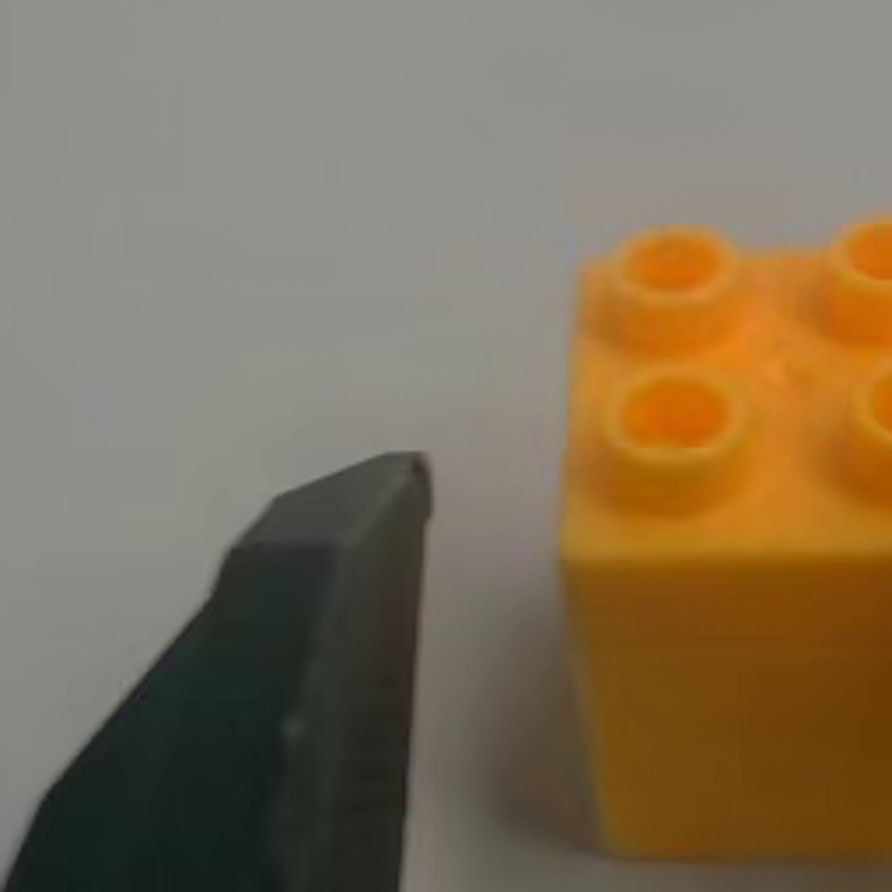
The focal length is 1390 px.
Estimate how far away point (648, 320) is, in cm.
9.6
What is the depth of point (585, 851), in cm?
10.4
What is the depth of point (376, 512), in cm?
8.5
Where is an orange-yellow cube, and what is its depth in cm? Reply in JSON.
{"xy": [809, 547], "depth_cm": 8.3}
